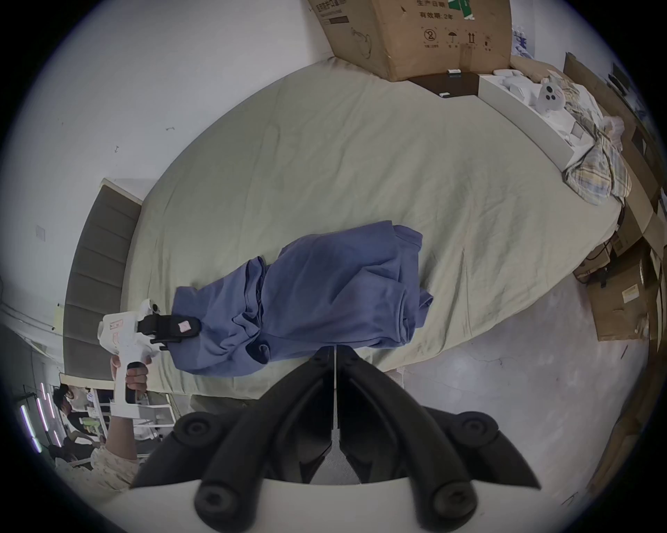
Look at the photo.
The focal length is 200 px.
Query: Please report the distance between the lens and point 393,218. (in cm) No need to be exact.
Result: Looks like 26 cm.
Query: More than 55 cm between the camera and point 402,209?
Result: No.
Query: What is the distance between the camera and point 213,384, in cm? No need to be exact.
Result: 28 cm.
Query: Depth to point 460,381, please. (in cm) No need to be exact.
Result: About 50 cm from the camera.
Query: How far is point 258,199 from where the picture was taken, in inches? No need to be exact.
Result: Roughly 14 in from the viewpoint.
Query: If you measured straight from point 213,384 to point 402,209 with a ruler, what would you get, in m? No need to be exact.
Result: Estimated: 0.44 m.
